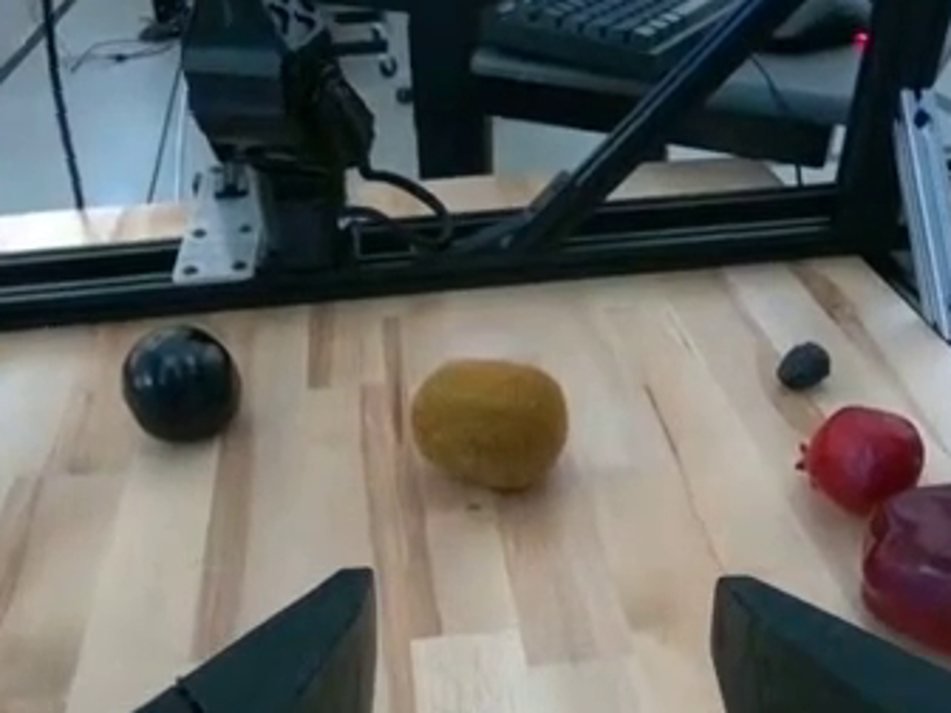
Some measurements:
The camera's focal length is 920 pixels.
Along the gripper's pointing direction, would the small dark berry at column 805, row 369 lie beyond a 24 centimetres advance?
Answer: Yes
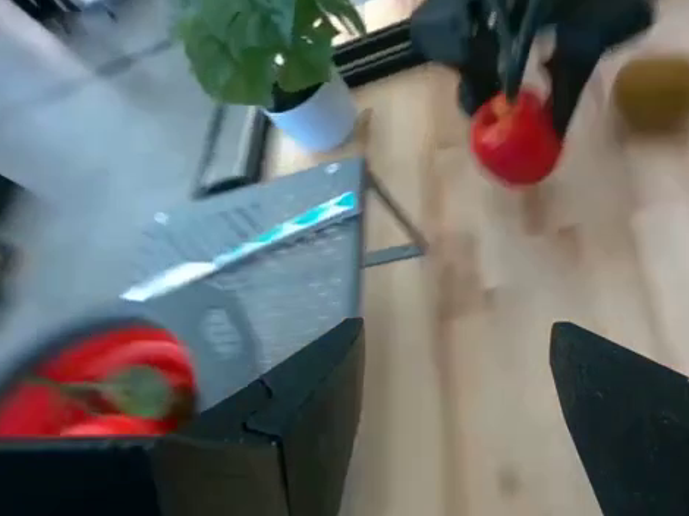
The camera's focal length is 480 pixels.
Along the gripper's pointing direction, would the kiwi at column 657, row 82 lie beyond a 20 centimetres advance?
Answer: Yes
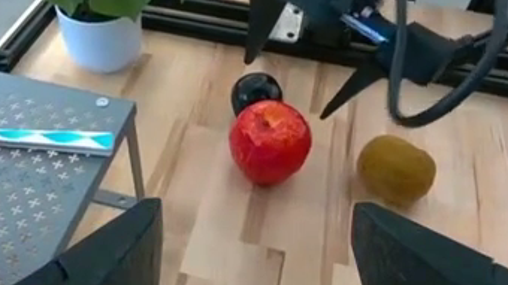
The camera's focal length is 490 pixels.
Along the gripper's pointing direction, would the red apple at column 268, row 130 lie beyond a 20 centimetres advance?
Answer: Yes
